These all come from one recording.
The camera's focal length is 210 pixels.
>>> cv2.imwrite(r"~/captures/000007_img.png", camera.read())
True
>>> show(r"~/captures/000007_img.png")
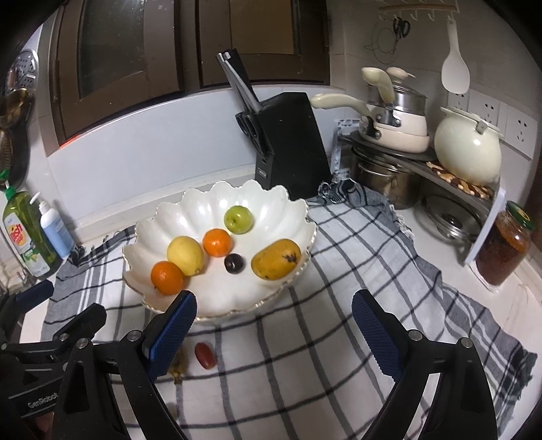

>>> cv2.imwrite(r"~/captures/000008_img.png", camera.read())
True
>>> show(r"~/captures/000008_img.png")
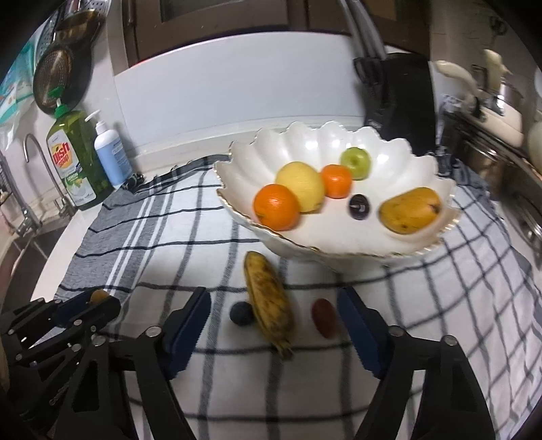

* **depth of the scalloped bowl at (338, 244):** 8in
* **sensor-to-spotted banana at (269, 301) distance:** 6in
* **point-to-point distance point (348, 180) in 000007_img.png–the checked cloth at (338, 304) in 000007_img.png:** 11in
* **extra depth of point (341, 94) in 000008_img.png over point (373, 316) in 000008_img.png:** 10in
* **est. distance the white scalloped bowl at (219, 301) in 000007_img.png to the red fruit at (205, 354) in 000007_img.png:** 3in
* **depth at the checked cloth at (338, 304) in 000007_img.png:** 10in
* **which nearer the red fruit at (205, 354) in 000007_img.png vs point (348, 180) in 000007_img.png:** The red fruit at (205, 354) in 000007_img.png
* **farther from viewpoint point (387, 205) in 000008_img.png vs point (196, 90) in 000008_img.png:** Point (196, 90) in 000008_img.png
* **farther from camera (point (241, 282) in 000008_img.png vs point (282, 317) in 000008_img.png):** Point (241, 282) in 000008_img.png
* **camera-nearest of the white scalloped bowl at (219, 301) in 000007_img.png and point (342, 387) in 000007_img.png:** Point (342, 387) in 000007_img.png
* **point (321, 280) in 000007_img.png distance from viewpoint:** 11in
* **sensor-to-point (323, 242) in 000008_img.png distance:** 8in
